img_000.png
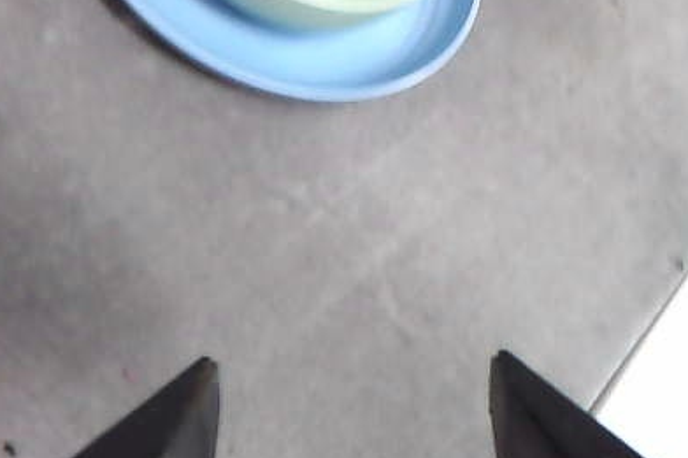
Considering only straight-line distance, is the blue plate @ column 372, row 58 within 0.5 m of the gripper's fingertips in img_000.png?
Yes.
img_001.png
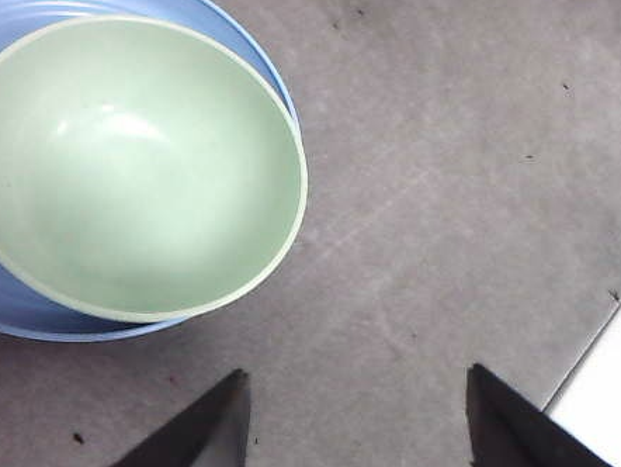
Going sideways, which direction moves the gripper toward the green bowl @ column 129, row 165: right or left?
Left.
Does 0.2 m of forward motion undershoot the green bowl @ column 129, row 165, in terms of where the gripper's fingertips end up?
No.
